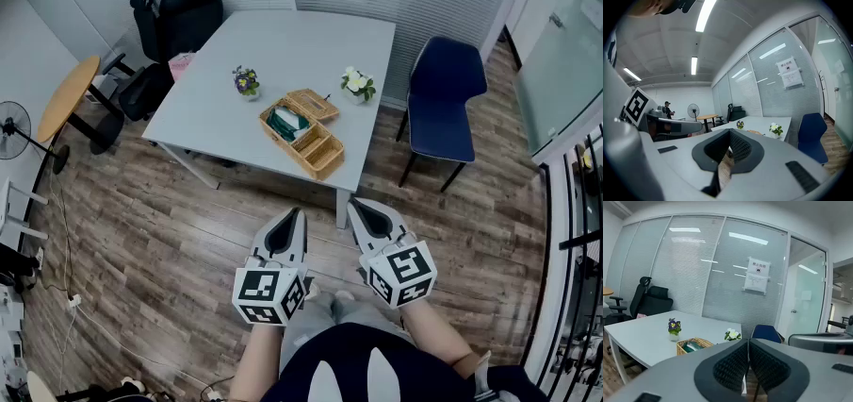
far object the spot at x=815, y=246 vs the box near x=693, y=344 - The spot at x=815, y=246
greater camera distance (the spot at x=707, y=271, the spot at x=744, y=346) - The spot at x=707, y=271
the spot at x=827, y=282 distance from lens - 111.9 cm
the spot at x=797, y=349 z distance from camera - 6.6 cm
camera-to-spot at x=700, y=302 distance - 135.6 cm
viewer distance to the spot at x=700, y=218 - 129.8 cm
the box near x=693, y=344 distance from the spot at x=700, y=218 - 186.4 cm
